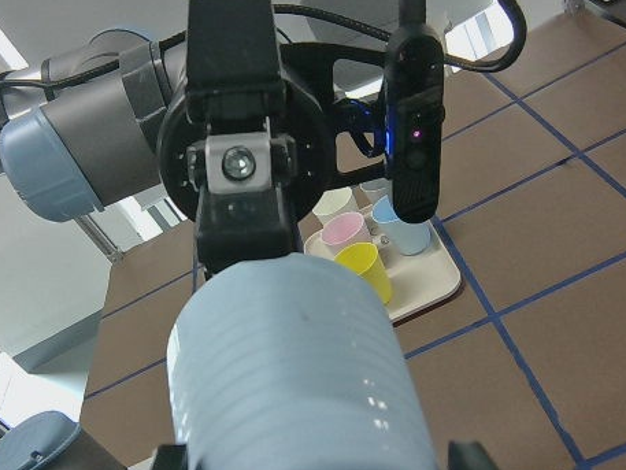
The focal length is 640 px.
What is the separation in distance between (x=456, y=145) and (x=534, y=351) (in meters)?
0.519

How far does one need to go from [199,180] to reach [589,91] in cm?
109.8

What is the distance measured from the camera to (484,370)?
2.613ft

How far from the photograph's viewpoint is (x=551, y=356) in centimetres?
76.7

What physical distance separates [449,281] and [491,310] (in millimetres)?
87

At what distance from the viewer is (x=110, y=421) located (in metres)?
1.069

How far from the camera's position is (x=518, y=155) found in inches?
42.99

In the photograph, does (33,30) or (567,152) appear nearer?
(567,152)

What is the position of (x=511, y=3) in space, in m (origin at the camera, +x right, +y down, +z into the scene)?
(0.085, -0.099, 0.282)

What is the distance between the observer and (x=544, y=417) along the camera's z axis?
71.4 cm

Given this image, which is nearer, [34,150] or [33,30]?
[34,150]

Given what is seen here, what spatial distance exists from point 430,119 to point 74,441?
23.74 inches

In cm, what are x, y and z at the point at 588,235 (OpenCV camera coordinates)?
(37.1, 0.0, 88.6)

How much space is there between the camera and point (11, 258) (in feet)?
9.117

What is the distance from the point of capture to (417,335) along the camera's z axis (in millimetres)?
893

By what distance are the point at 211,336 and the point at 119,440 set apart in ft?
3.109

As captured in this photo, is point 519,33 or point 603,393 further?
point 603,393

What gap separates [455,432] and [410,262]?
32.1 centimetres

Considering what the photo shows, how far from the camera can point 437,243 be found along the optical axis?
39.86 inches

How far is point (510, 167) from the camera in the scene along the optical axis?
1076 millimetres

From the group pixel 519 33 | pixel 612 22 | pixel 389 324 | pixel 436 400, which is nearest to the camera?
pixel 389 324

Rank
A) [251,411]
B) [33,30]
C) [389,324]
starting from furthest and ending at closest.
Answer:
1. [33,30]
2. [389,324]
3. [251,411]

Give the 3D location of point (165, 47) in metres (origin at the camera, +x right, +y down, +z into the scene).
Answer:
(-0.092, -0.117, 0.395)
